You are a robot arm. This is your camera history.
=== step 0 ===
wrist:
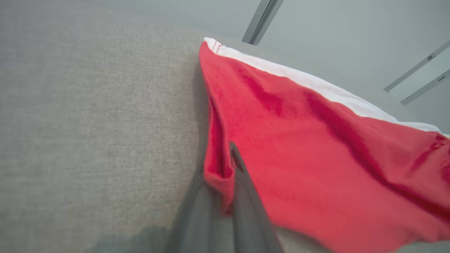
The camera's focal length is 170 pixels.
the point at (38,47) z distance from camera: 10.5cm.
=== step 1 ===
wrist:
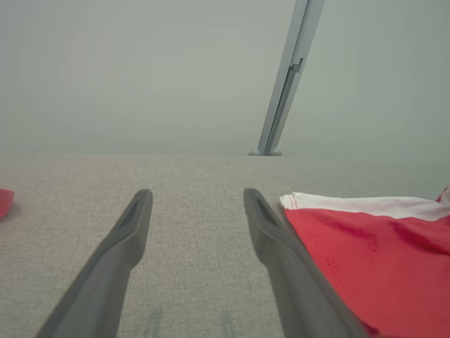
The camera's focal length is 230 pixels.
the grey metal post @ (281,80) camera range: 64.6cm.
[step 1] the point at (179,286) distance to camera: 17.1cm.
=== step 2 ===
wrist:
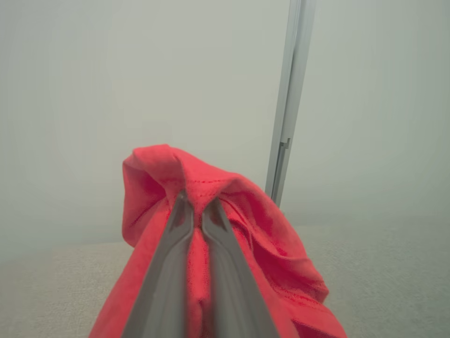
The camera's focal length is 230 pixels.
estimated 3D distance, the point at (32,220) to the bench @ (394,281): 86.0cm.
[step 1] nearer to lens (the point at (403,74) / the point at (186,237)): The point at (186,237).
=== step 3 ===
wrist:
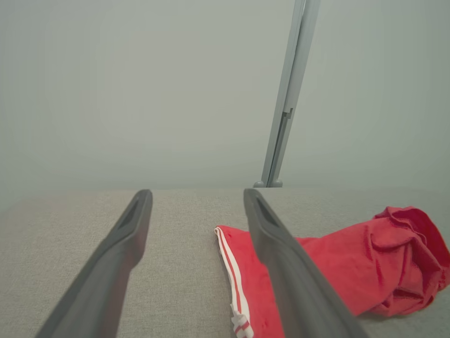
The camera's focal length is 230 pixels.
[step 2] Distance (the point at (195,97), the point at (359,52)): 49.9cm.
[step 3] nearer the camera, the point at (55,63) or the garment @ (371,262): The garment @ (371,262).
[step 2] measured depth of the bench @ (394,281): 37.9cm.
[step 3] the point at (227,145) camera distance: 78.0cm.
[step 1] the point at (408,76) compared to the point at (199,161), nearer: The point at (199,161).
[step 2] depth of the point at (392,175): 91.4cm.
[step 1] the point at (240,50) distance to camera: 57.2cm.
